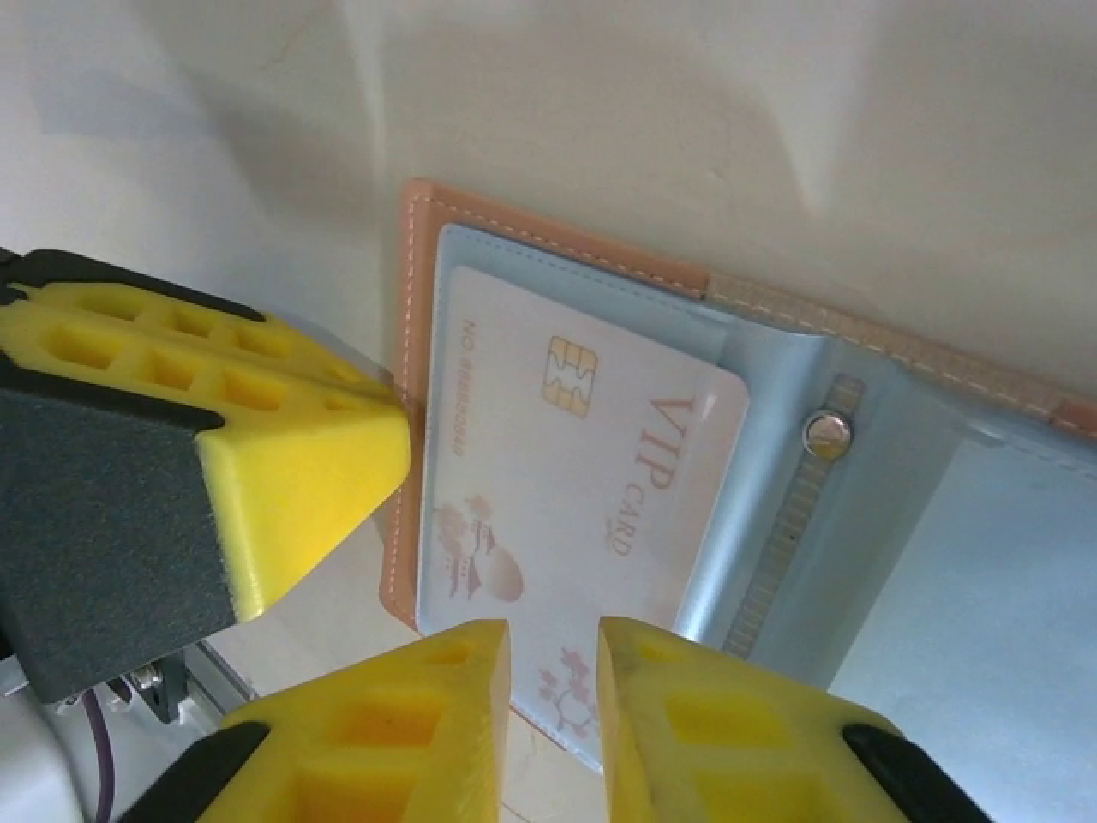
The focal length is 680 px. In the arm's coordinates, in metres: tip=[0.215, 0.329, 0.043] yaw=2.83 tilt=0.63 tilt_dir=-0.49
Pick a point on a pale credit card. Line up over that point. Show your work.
Pale credit card: at (581, 463)
Going straight down, the gripper lands at: (633, 578)
Gap right in the image ≈ -0.010 m
Gap up in the image ≈ 0.018 m
Image right, in the arm's axes = (cos(yaw), sin(yaw)) = (cos(2.83), sin(2.83)) = (-0.952, 0.307)
Image up, in the arm's axes = (-sin(yaw), cos(yaw)) = (-0.307, -0.952)
Move = gap right × image right + gap up × image up = -0.010 × (-0.952, 0.307) + 0.018 × (-0.307, -0.952) = (0.004, -0.020) m
New position = tip + move = (0.215, 0.329) + (0.004, -0.020) = (0.219, 0.309) m
Length of the move = √(0.004² + (-0.020)²) = 0.02040 m
Lined up to begin with (within 0.02 m)? 0.02040 ≥ 0.02, so no
